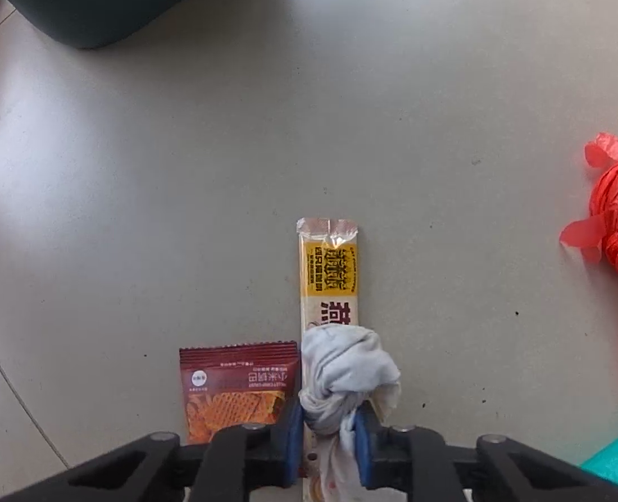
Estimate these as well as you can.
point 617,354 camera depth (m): 0.189
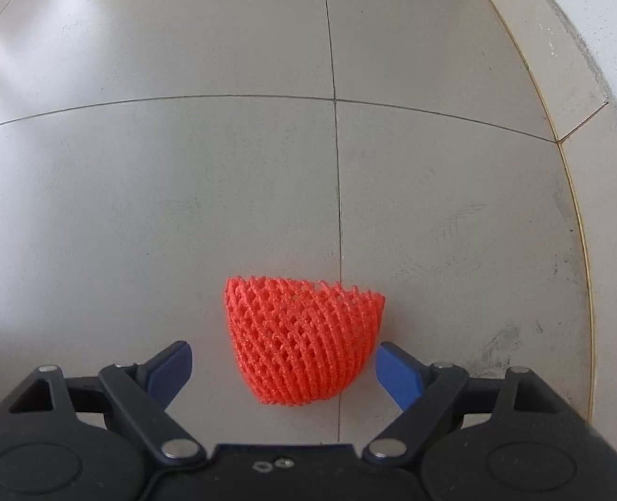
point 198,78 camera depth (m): 0.279
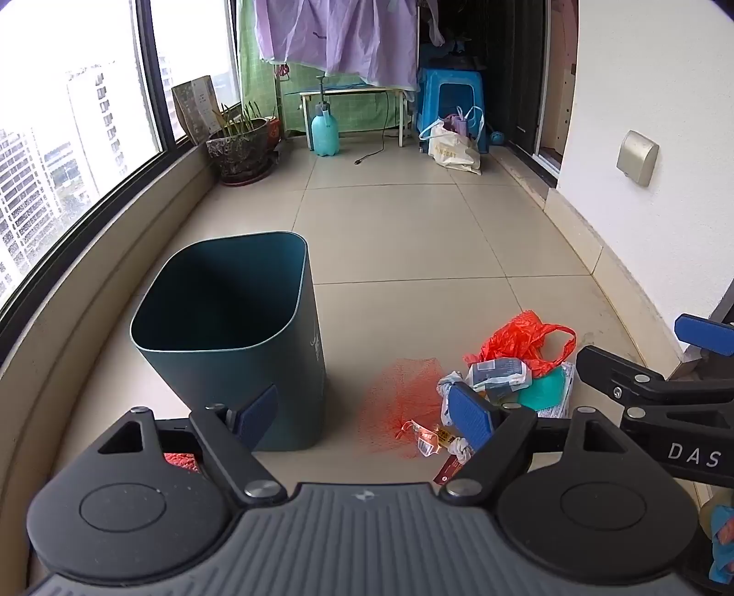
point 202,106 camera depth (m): 1.375
